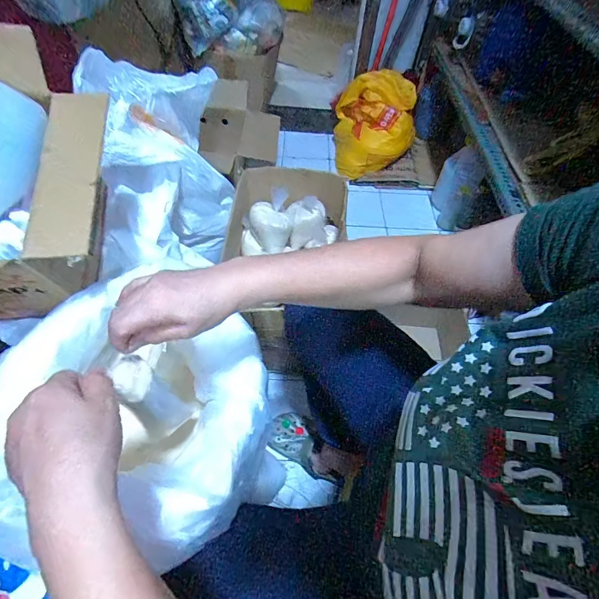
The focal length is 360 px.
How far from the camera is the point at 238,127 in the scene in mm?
1421

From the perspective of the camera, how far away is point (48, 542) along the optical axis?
206 mm

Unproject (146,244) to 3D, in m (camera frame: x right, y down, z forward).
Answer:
(-0.290, -0.105, 0.688)

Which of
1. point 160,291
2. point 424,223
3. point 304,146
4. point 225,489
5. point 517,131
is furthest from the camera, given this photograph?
point 304,146

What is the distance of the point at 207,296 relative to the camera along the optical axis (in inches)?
13.02

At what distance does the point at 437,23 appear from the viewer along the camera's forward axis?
3.970ft

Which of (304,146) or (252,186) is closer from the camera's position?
(252,186)

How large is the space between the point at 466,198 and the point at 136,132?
1037mm

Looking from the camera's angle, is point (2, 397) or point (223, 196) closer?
point (2, 397)

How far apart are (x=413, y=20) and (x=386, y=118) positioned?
0.35 m

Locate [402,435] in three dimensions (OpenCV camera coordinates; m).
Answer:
(0.081, 0.107, 0.284)

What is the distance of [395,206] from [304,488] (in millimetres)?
1259

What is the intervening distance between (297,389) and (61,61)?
2.389 feet

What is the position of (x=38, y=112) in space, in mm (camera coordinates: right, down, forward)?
(-322, -230, 445)

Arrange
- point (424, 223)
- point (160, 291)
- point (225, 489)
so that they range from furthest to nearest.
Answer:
point (424, 223) > point (225, 489) > point (160, 291)

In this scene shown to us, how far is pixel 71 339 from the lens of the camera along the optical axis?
1.505ft

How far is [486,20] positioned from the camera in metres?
1.04

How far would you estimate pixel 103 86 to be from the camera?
2.226 ft

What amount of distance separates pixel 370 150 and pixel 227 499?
135.9 cm

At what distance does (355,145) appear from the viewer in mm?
1393

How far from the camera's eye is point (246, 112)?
4.386 feet

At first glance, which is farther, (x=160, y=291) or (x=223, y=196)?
(x=223, y=196)

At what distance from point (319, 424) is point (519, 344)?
0.30 meters
